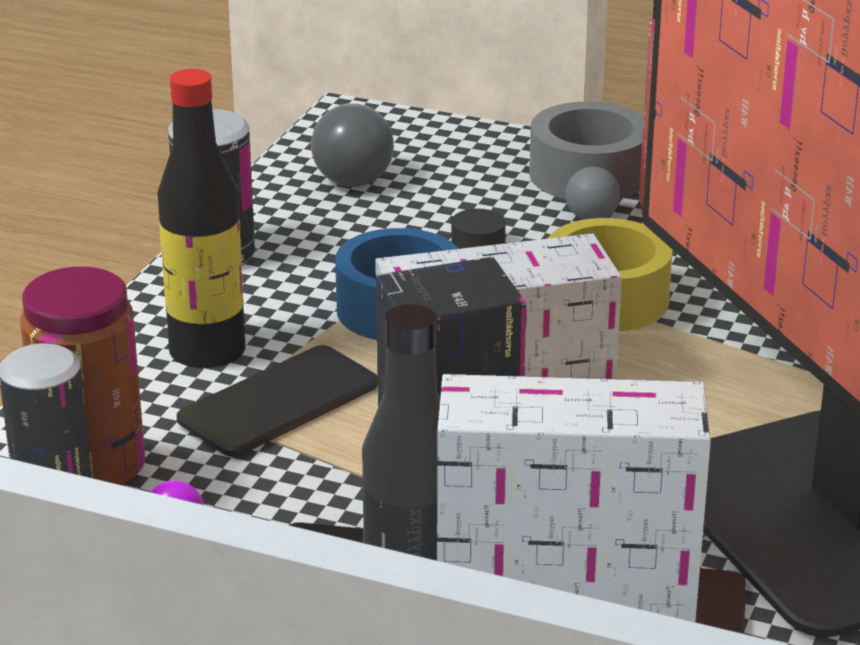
the jar at (104,355) depth value = 1.41 metres
how much farther the cap at (477,228) is than point (368,444) = 0.49 metres
direct distance the bottle at (200,234)–the cap at (477,228) = 0.29 metres
distance camera to point (743,596) = 1.36 metres
larger camera distance the bottle at (200,234) or point (400,487) = The bottle at (200,234)
point (666,450) observed depth = 1.16 metres
